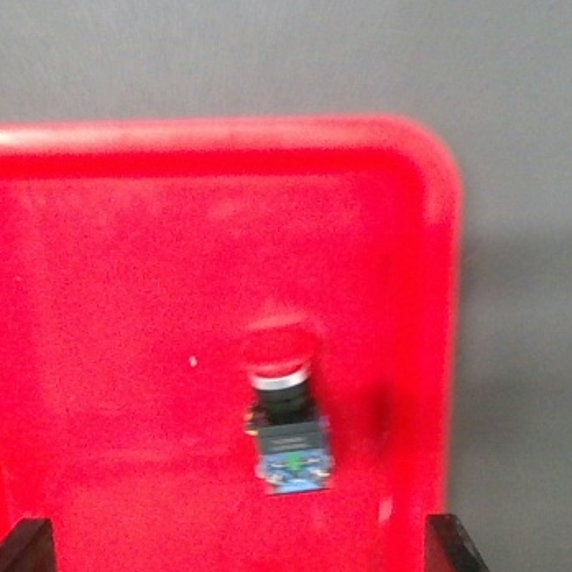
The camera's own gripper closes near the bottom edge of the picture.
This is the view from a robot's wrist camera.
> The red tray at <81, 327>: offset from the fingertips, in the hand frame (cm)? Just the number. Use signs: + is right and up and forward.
(-9, +4, +17)
